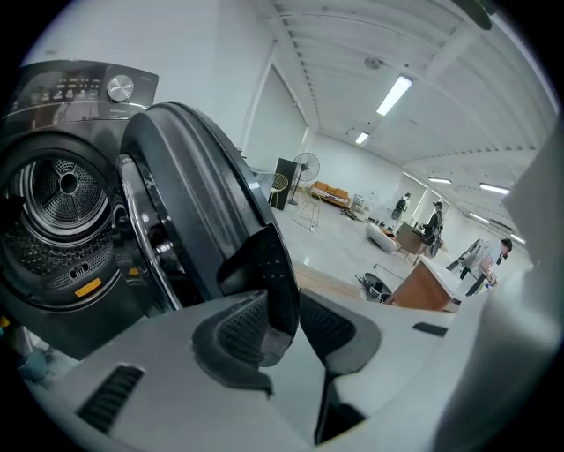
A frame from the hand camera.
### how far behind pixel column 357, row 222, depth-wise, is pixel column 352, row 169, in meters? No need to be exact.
0.6 m

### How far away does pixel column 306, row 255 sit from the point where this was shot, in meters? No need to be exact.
1.6 m

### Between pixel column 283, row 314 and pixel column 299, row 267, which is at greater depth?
pixel column 299, row 267

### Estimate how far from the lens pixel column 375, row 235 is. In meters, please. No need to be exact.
2.7 m

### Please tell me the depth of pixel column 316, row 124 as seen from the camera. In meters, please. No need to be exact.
4.2 m

